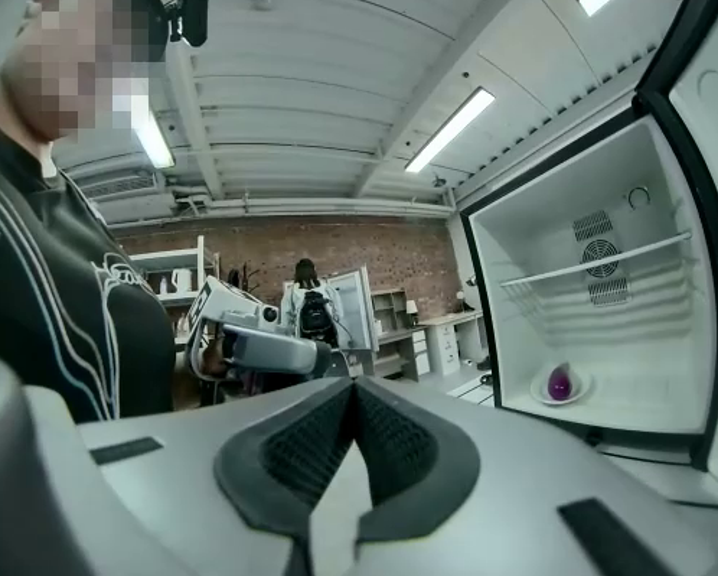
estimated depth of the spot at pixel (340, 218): 334cm.
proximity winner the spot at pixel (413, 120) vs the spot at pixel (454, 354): The spot at pixel (413, 120).
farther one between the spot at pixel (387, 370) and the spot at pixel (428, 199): The spot at pixel (428, 199).
